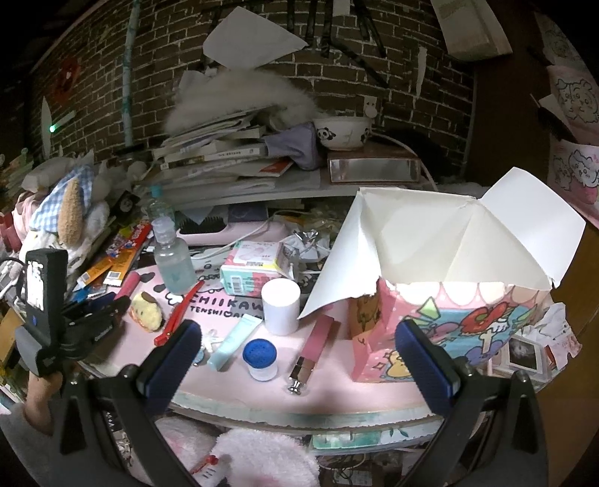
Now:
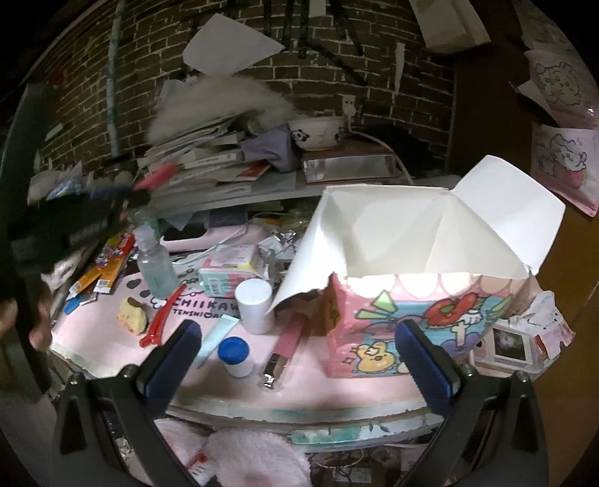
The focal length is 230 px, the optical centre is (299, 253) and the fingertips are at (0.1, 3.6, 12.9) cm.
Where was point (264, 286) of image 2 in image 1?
[293, 286]
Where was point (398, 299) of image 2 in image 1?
[442, 307]
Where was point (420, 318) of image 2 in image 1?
[456, 326]
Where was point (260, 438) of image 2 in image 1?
[272, 441]
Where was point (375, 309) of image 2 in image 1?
[420, 315]
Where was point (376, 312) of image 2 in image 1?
[420, 318]
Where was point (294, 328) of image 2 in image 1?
[320, 331]
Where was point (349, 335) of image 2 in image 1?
[387, 341]
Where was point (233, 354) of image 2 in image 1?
[260, 357]
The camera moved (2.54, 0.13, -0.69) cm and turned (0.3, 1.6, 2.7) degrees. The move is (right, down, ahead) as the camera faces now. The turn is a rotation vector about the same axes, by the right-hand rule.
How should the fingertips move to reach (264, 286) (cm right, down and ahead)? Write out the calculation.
In image 1: (293, 286)
Lens distortion: small
With the camera's turn undone = (293, 286) rotated by (-0.3, -1.6, -2.7) degrees = (288, 288)
Disparity in x = 288 − 264 = 24 px
Pixels from centre = 288 − 299 = -11 px
Depth = (focal length × move right − pixels from centre × move ahead) / disparity = (230 × 2.54 − (-11) × (-0.69)) / 24 = (584.2 − 7.59) / 24 = 576.61 / 24 = 24.0 cm
Right of the camera = (x − centre x) × depth / focal length = (264 − 299) × 24.0 / 230 = -3.7 cm
Down from the camera = (y − centre y) × depth / focal length = (286 − 253) × 24.0 / 230 = 3.4 cm
From the fingertips = (right, down, depth) − fingertips = (-3.7, 3.4, 24.0) − (0.1, 3.6, 12.9) = (-3.8, -0.2, 11.1) cm
If I closed now, would that point be between the fingertips? no
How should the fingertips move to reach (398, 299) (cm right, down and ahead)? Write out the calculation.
In image 1: (442, 307)
Lens distortion: too large to triangulate
Depth by eye ≈ 12.6 cm
Right of the camera ≈ 5.9 cm
Down from the camera ≈ 2.7 cm
From the fingertips = (right, down, depth) − fingertips = (5.9, 2.7, 12.6) − (0.1, 3.6, 12.9) = (5.8, -0.9, -0.3) cm
If I closed now, would that point be between the fingertips? no
